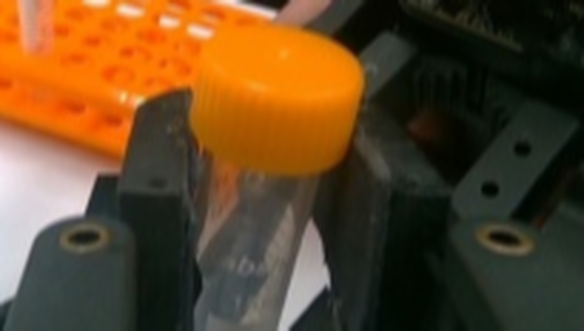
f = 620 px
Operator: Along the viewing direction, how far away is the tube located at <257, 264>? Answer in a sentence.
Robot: The camera sees the tube located at <257, 264> at a depth of 9.3 cm.
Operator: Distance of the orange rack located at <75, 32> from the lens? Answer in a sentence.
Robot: Measured from the camera, the orange rack located at <75, 32> is 31.6 cm away.
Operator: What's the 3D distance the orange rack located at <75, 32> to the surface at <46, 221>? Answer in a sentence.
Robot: The actual distance between the orange rack located at <75, 32> and the surface at <46, 221> is close to 10.4 cm.
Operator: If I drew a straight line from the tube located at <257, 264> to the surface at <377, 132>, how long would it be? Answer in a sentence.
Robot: Measured in 3D, the distance from the tube located at <257, 264> to the surface at <377, 132> is 2.6 cm.
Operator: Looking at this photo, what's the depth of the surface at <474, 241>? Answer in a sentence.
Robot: Measured from the camera, the surface at <474, 241> is 7.5 cm away.
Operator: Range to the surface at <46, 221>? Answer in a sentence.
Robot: Relative to the camera, the surface at <46, 221> sits at a depth of 27.8 cm.
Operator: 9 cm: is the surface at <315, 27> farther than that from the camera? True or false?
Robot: True.
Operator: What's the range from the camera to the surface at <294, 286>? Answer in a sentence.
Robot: The surface at <294, 286> appears at a camera distance of 29.0 cm.
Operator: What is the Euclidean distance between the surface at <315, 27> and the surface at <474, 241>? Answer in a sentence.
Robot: The straight-line distance between the surface at <315, 27> and the surface at <474, 241> is 8.0 cm.
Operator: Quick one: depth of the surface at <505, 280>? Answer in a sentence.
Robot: The distance between the lens and the surface at <505, 280> is 6.8 cm.
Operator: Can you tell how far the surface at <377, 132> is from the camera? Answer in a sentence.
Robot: Relative to the camera, the surface at <377, 132> sits at a depth of 9.1 cm.
